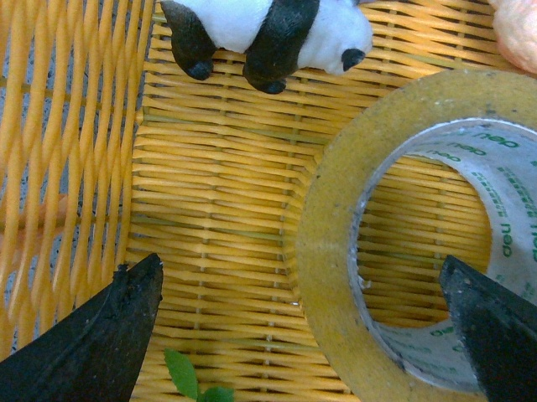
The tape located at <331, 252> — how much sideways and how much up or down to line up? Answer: right by 0.3 in, up by 0.4 in
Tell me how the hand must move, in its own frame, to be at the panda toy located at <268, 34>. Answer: left by 0.4 in, up by 2.4 in, forward by 1.6 in
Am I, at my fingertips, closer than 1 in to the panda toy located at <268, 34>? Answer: no
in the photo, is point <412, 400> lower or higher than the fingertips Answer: lower
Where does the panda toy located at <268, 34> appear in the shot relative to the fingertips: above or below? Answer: above
